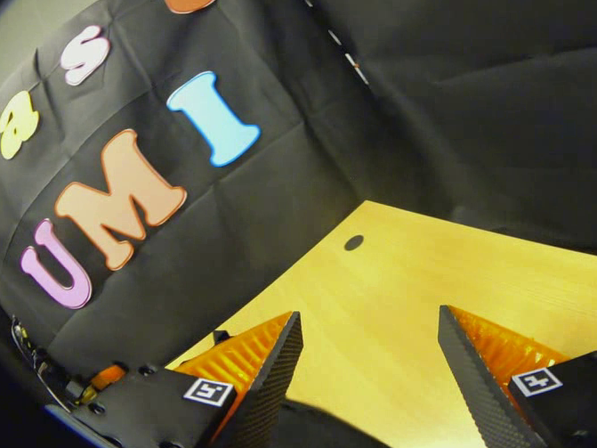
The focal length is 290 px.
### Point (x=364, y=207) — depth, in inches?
31.9 inches

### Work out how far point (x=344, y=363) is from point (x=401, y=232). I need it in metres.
0.332 metres

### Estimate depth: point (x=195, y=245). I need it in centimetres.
79.6 centimetres

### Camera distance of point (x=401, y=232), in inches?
22.9 inches

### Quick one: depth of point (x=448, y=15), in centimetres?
46.0 centimetres

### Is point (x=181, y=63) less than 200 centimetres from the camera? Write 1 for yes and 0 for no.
1

